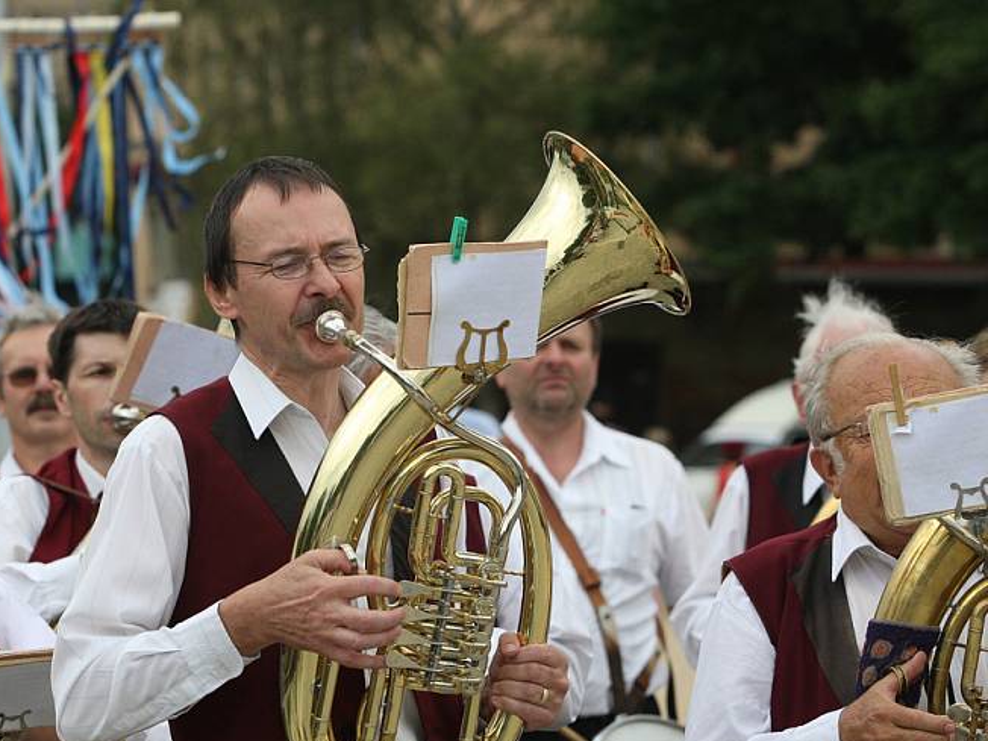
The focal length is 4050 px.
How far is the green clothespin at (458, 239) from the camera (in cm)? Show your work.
Opposite edges: (461, 215), (454, 262)
Actual span ≈ 6.9 cm
Span in pixels = √((461 − 454)² + (262 − 215)²) = 48 px
Depth = focal length × actual span ÷ span in pixels = 4050 × 6.9 ÷ 48 = 582.2 cm
